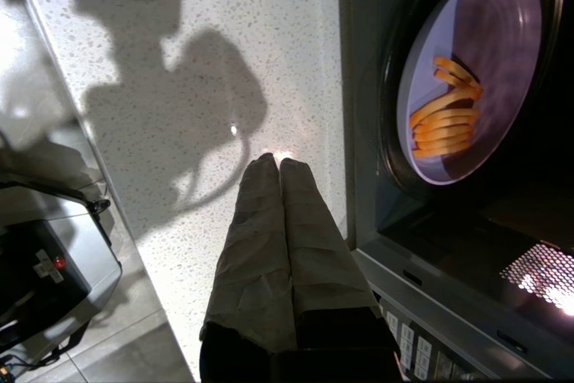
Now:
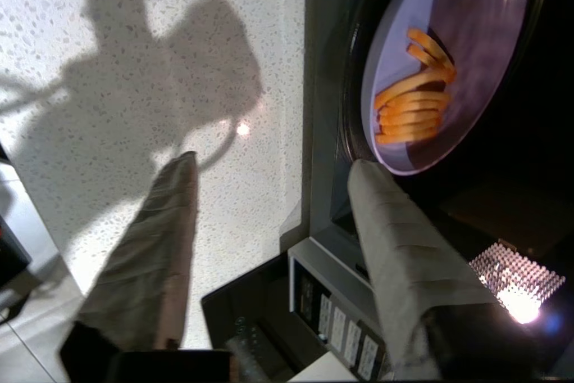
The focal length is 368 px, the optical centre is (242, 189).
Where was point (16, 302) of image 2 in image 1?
[77, 329]
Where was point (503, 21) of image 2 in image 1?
[522, 42]
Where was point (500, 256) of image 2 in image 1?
[544, 255]
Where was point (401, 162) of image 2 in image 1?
[438, 173]
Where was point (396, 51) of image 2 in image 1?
[424, 77]
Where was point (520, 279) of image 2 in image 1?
[566, 276]
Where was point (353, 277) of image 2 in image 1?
[403, 283]
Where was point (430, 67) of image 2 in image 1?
[457, 87]
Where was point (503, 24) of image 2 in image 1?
[522, 44]
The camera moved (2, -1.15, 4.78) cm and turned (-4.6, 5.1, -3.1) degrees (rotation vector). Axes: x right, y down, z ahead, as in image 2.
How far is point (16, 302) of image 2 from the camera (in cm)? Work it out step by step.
In image 1: (77, 329)
Lens distortion: small
Without the rotation = (77, 329) rotated by (4.6, -5.1, 3.1) degrees = (34, 292)
Parallax in x = 34 − 16 = 18 px
Pixels from centre = 34 − 242 = -208 px
Depth = (focal length × move right − pixels from centre × move ahead) / parallax = (368 × 2 − (-208) × 4.78) / 18 = (736 − (-994.24)) / 18 = 1730.24 / 18 = 96.1 cm
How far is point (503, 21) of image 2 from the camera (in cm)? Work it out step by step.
In image 1: (522, 42)
Lens distortion: small
Without the rotation = (522, 42) rotated by (4.6, -5.1, 3.1) degrees = (489, 31)
Parallax in x = 489 − 503 = -14 px
Pixels from centre = 489 − 242 = 247 px
Depth = (focal length × move right − pixels from centre × move ahead) / parallax = (368 × 2 − 247 × 4.78) / (-14) = (736 − 1180.66) / (-14) = -444.66 / (-14) = 31.8 cm
